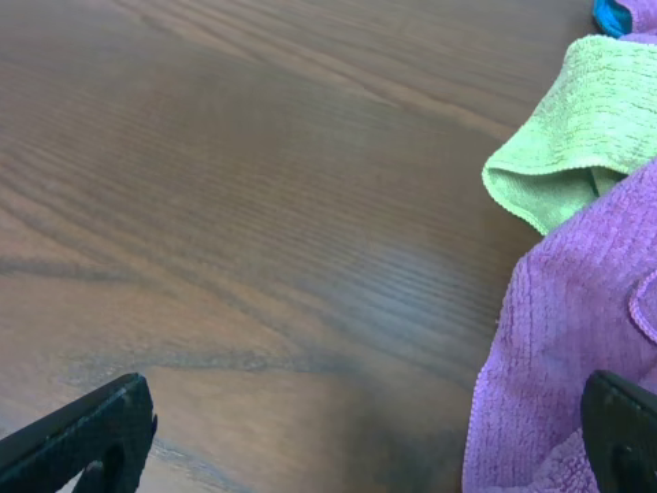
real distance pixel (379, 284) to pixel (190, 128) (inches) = 6.0
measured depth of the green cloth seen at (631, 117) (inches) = 8.4
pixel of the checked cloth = not visible
